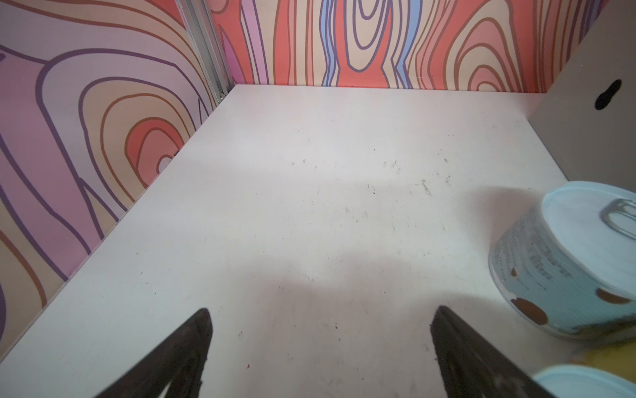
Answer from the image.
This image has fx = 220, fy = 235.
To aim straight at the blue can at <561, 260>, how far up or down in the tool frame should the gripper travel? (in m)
0.002 meters up
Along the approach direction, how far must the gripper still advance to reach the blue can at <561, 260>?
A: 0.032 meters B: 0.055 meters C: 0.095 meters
A
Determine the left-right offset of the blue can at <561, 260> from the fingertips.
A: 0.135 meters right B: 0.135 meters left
A
